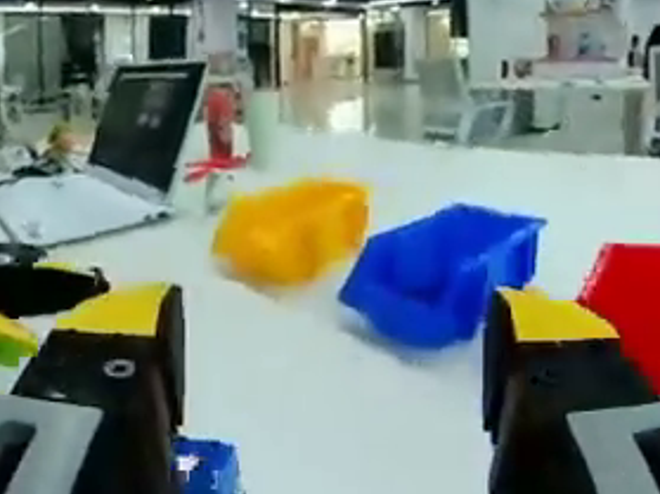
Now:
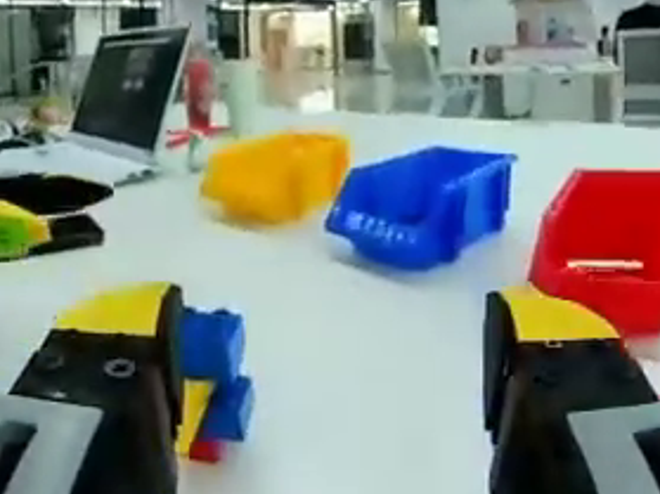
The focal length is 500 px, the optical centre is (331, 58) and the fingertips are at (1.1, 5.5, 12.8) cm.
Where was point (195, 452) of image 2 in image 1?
out of view
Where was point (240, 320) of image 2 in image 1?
[233, 448]
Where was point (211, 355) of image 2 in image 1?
[202, 487]
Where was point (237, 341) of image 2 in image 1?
[230, 469]
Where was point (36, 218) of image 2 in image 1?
[27, 334]
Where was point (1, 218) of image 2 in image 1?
out of view
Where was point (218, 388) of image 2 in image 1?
out of view
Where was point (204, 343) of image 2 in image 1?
[196, 475]
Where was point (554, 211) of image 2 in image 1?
[586, 289]
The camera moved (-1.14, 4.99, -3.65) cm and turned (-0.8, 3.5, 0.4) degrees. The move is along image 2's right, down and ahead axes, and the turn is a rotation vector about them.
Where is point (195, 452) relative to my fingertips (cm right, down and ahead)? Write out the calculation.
Match in image 1: out of view, so can't triangulate
Depth by eye ~ 17.8 cm
Right of the camera ~ -6.6 cm
Down from the camera ~ 19.0 cm
From the fingertips = (right, down, depth) - fingertips = (-6.6, 19.0, 17.8) - (1.1, 5.5, 12.8) = (-7.7, 13.5, 5.0) cm
Would closing now pinch that exact spot? no
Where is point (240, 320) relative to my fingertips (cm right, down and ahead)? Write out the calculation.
Match in image 1: (233, 448)
Lens distortion: too large to triangulate
Depth by eye ~ 20.1 cm
Right of the camera ~ -4.1 cm
Down from the camera ~ 11.8 cm
From the fingertips = (right, down, depth) - fingertips = (-4.1, 11.8, 20.1) - (1.1, 5.5, 12.8) = (-5.2, 6.3, 7.3) cm
Would closing now pinch that exact spot? no
